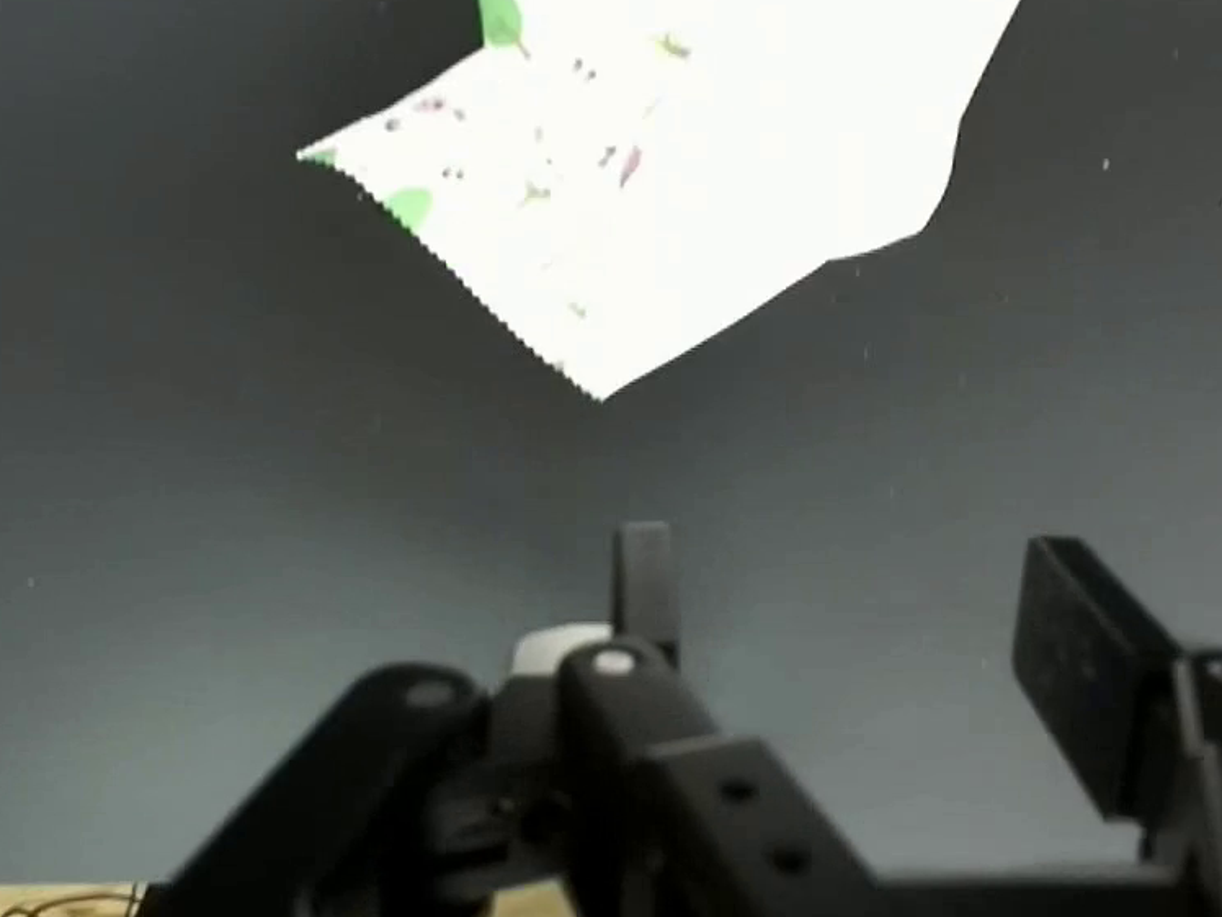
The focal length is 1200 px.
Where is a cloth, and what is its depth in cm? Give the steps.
Pixel: (683, 143)
Edge pixels: (335, 134), (956, 134)
Size in the image = 956 − 335 = 621 px
Real size ≈ 16.2 cm
Distance from the camera = focal length × real size / size in the image = 1200 × 16.2 / 621 = 31.3 cm
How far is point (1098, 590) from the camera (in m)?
0.146
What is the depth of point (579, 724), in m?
0.117
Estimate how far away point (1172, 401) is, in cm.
36.6
